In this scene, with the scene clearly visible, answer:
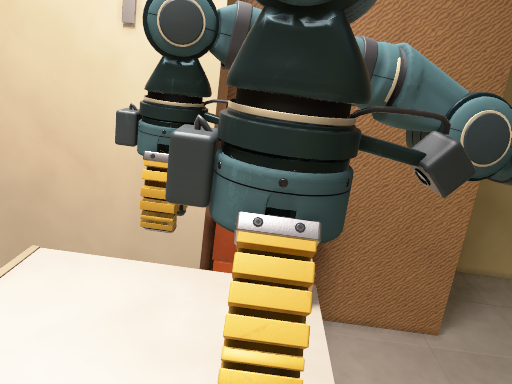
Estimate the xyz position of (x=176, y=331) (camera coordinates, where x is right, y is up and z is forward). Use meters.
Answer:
(-0.182, -0.319, 1.024)

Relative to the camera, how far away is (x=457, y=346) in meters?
2.508

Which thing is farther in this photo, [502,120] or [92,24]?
[92,24]

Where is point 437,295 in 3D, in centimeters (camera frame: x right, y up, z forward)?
(102.0, -58.2, 252.0)

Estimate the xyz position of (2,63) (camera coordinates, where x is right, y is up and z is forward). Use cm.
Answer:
(-104.2, 52.8, 184.4)

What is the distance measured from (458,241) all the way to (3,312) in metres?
2.190

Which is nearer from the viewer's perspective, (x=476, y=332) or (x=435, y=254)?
(x=435, y=254)

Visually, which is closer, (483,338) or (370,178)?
(370,178)

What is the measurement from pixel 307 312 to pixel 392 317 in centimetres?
258.7

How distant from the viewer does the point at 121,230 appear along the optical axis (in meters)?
2.020

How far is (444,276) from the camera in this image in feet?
8.164

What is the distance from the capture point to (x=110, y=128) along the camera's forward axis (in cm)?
189.8

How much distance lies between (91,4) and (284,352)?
189.5cm

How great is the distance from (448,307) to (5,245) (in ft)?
8.611

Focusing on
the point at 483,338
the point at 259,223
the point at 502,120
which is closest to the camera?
the point at 259,223

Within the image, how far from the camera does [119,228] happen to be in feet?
6.619

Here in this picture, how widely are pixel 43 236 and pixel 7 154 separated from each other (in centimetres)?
39.4

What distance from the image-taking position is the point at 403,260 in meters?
2.472

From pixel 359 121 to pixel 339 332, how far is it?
1159 millimetres

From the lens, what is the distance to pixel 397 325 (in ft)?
8.463

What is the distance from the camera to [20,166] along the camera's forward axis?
1.958m

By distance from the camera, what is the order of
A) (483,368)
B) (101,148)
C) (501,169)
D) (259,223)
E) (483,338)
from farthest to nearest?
(483,338) > (483,368) > (101,148) > (501,169) > (259,223)

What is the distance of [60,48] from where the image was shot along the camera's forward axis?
181.9cm
